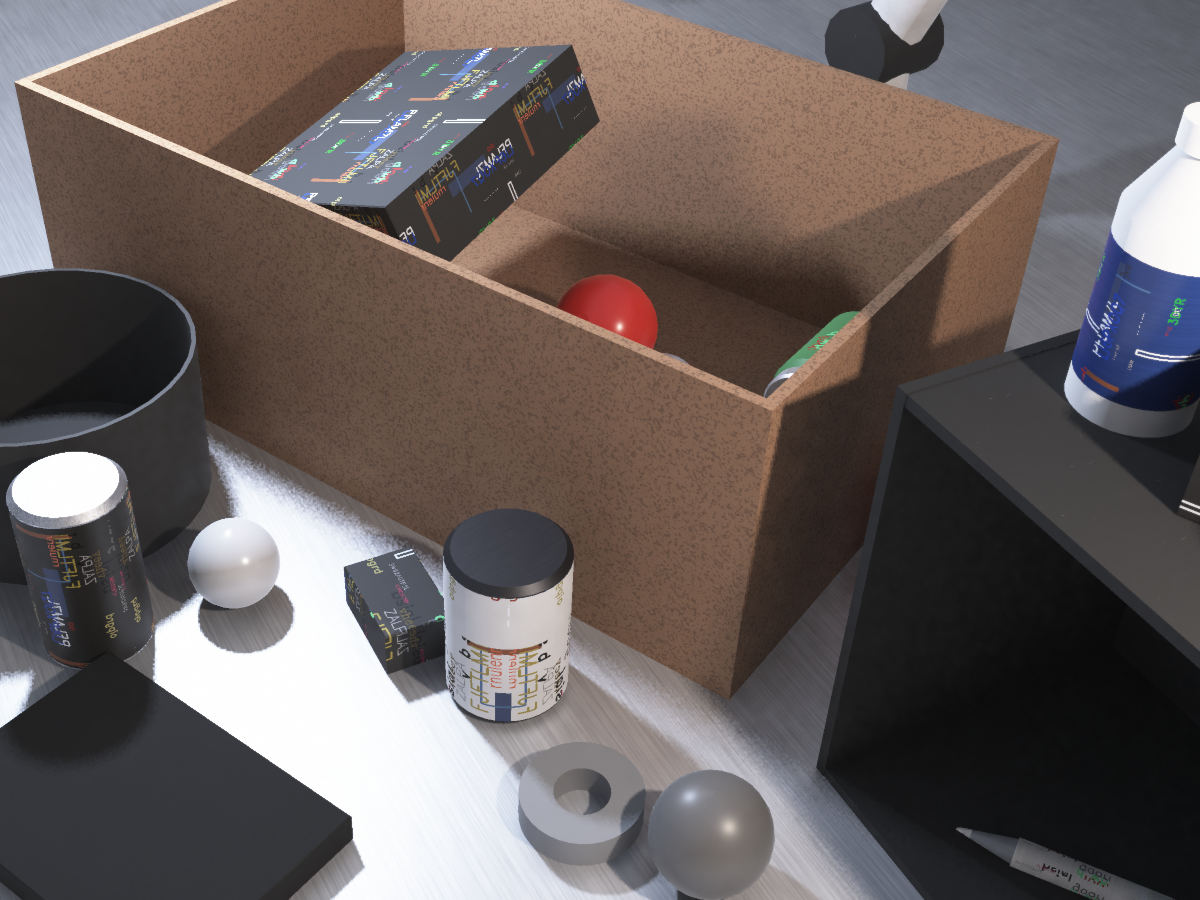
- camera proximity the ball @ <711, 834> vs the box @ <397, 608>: the ball
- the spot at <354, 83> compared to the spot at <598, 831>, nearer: the spot at <598, 831>
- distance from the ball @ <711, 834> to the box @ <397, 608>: 255 mm
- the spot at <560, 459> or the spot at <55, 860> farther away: the spot at <560, 459>
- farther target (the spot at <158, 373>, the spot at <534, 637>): the spot at <158, 373>
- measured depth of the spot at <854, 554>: 1010 mm
